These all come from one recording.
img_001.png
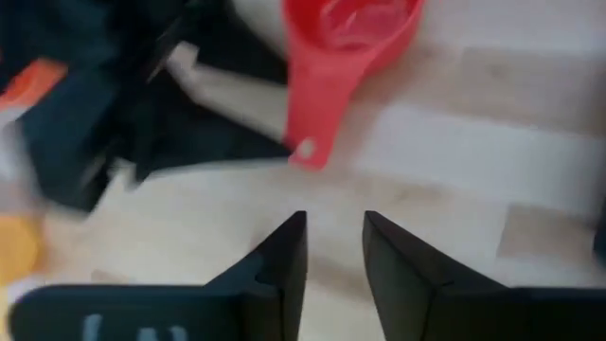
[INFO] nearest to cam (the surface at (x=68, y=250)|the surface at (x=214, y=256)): The surface at (x=214, y=256).
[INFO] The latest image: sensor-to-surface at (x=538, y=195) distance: 16.6 cm.
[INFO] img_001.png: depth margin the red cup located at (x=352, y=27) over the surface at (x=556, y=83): 3.9 cm.
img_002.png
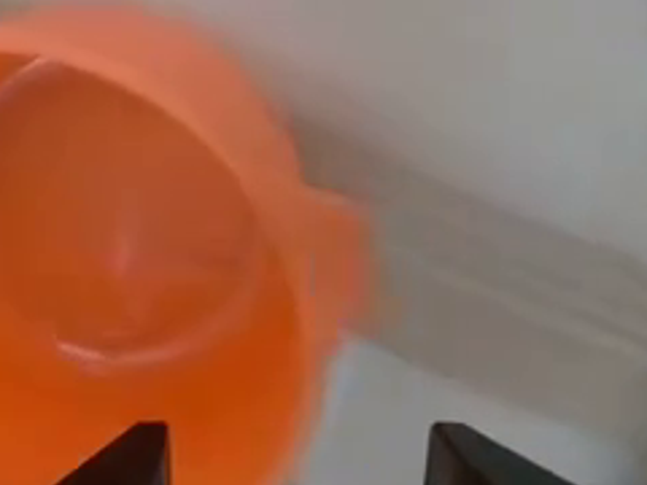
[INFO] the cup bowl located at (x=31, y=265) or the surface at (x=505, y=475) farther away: The cup bowl located at (x=31, y=265).
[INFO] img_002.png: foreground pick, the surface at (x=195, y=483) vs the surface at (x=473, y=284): The surface at (x=195, y=483).
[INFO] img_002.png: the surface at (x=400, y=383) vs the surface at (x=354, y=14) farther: The surface at (x=400, y=383).
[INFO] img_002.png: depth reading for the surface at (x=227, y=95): 13.1 cm.
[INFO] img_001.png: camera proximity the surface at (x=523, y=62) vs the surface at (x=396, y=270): The surface at (x=396, y=270).
